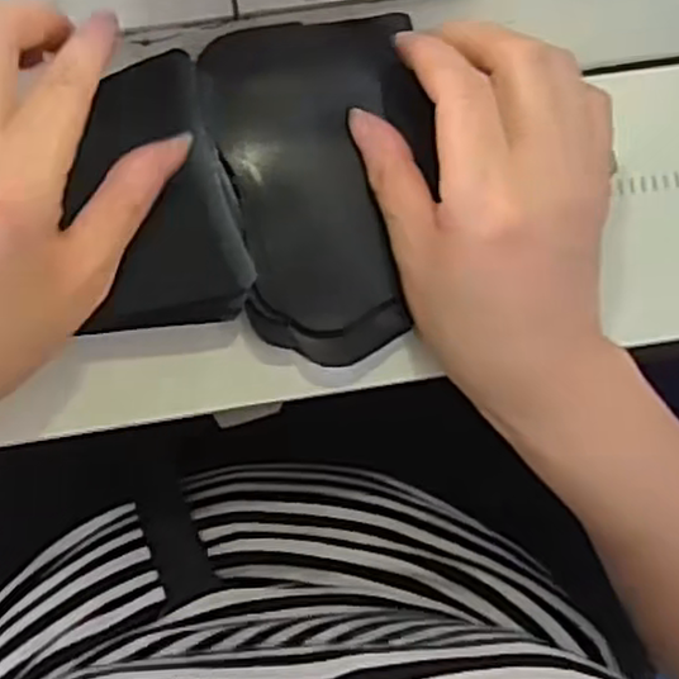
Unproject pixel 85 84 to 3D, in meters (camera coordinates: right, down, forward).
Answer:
(-0.080, -0.081, 0.258)

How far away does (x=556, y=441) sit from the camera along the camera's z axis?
32.4 cm

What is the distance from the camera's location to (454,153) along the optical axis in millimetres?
283

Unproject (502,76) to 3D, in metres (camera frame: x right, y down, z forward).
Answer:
(0.054, -0.089, 0.286)

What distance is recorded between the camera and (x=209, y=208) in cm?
31.8

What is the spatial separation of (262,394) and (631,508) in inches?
5.41

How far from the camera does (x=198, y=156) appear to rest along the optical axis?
314mm

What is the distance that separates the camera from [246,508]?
0.421 metres

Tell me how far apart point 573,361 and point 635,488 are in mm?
52

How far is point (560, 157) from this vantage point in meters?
0.295

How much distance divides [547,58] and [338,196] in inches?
3.76

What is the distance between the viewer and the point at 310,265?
343 mm

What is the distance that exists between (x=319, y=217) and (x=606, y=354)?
0.116 meters

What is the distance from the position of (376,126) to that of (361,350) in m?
0.087

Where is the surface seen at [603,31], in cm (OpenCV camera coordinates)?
(10.9, -12.9, 35.4)

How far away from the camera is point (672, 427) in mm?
342

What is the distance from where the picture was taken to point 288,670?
0.260 meters
